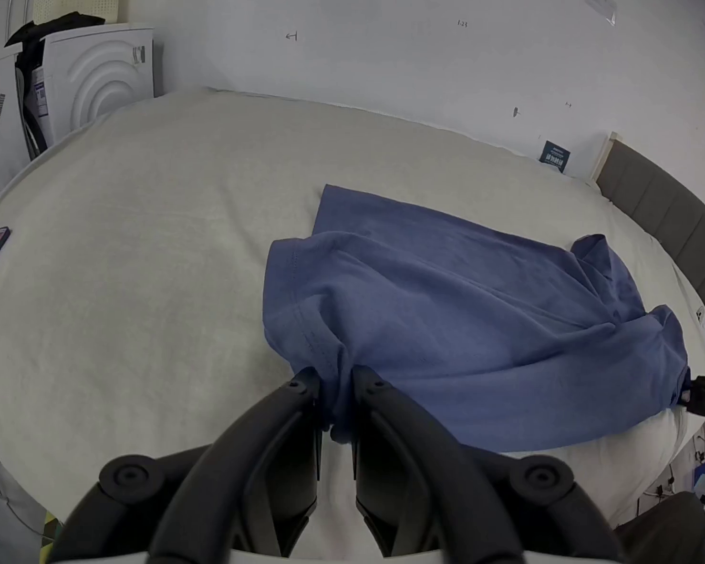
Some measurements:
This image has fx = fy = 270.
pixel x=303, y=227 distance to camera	0.285 m
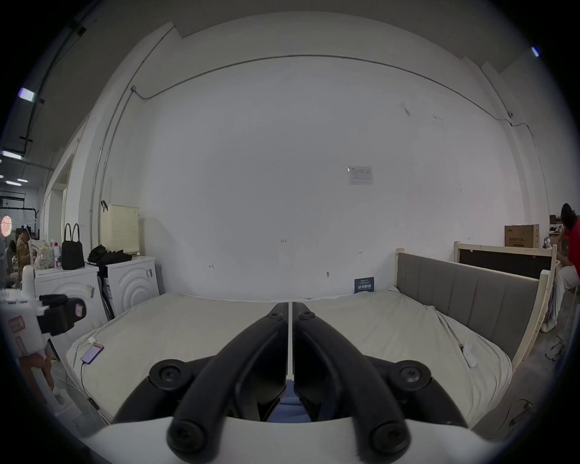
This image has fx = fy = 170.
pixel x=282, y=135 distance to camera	1.356 m
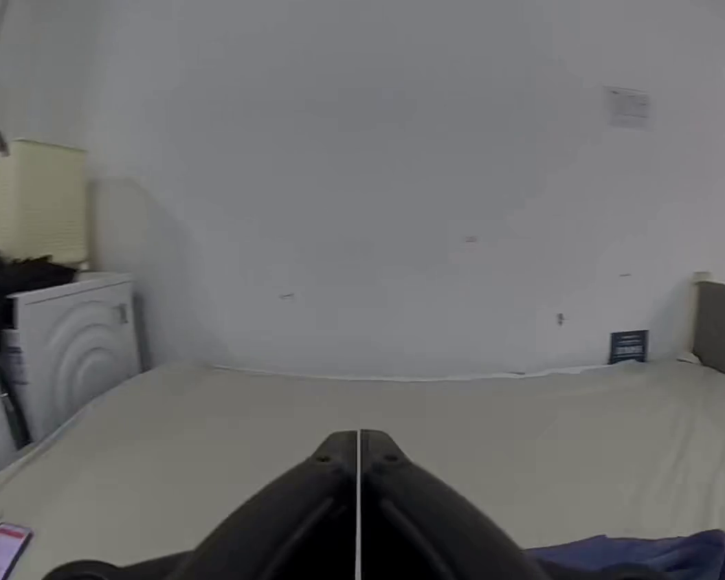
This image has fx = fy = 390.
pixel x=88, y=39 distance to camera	1.333 m
